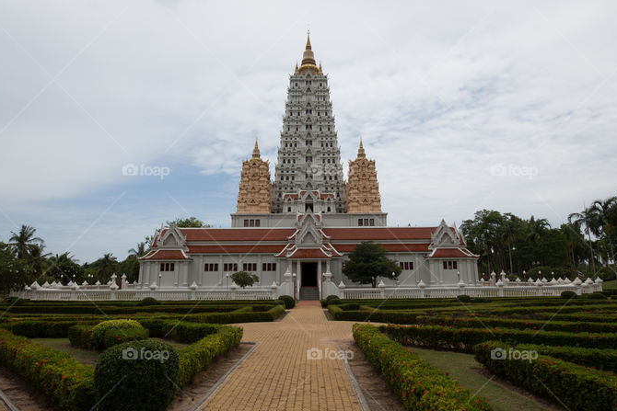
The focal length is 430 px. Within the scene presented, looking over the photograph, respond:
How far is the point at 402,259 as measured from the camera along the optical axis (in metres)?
50.0

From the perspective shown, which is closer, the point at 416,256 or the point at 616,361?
the point at 616,361

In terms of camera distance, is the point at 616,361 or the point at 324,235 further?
the point at 324,235

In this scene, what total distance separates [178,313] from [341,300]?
1388 cm

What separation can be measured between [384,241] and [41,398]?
4462 cm

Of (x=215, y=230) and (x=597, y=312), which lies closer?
(x=597, y=312)

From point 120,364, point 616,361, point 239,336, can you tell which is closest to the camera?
point 120,364

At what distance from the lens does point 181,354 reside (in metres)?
11.7

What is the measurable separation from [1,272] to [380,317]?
1593 inches

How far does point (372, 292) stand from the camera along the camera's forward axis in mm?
36331

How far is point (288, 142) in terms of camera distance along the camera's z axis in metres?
79.6

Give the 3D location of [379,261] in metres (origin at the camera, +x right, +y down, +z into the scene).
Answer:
(6.91, 5.44, 41.63)

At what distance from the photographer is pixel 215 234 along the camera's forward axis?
5335 centimetres

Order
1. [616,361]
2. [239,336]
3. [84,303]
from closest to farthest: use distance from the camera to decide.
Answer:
1. [616,361]
2. [239,336]
3. [84,303]

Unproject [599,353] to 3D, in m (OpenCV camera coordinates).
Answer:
(7.18, 3.66, 10.67)

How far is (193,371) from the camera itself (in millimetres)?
11763

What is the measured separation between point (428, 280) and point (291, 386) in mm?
39683

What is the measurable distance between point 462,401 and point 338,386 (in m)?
4.72

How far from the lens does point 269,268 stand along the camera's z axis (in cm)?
5027

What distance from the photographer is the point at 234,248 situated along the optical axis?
5051 centimetres

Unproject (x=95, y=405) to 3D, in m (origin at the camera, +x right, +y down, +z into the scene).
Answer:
(-4.41, 4.14, 9.07)

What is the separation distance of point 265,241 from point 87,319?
1208 inches

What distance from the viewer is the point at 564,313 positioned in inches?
798
